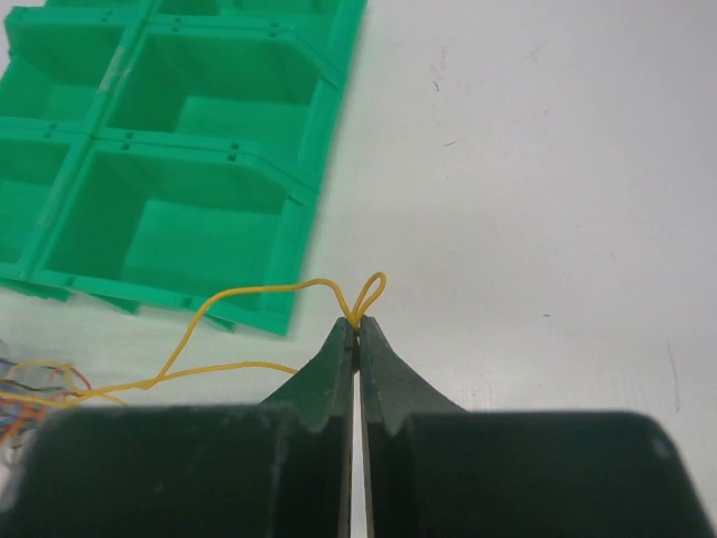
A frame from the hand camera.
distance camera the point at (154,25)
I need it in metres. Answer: 0.381 m.
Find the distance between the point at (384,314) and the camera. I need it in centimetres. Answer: 35.0 cm.
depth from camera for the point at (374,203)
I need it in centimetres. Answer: 38.7 cm.
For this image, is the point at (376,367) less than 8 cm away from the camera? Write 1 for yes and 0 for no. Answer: 0
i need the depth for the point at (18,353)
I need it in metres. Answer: 0.365 m.
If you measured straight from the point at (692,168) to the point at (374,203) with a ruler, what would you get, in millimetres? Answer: 275 mm.
